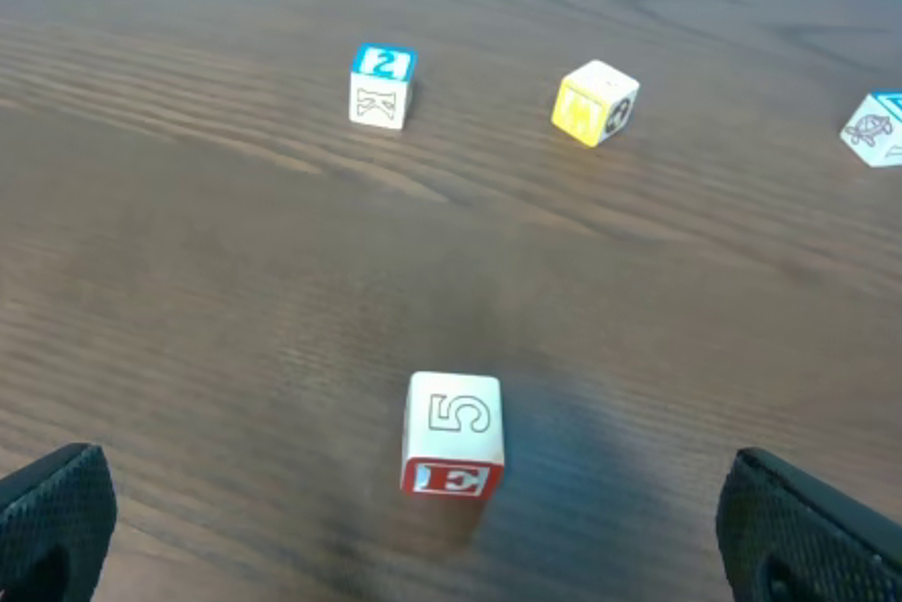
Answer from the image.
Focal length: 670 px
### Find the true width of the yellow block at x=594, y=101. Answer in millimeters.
Approx. 41 mm.

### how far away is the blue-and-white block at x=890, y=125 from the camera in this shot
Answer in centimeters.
Approx. 35.3 cm.

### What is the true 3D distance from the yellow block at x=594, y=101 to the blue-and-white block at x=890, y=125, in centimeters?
Approx. 16.5 cm.

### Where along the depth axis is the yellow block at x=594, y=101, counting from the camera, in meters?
Approx. 0.340 m.

